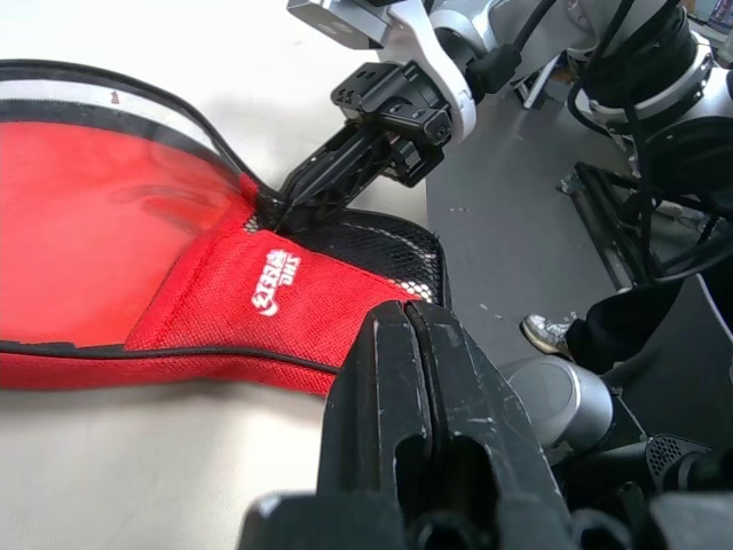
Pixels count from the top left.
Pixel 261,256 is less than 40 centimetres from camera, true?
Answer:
Yep.
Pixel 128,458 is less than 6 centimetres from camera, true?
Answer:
Nope.
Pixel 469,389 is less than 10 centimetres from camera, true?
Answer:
Yep.
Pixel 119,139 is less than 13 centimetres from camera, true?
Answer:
Nope.
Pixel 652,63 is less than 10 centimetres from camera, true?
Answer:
Nope.
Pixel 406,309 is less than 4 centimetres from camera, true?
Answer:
Nope.
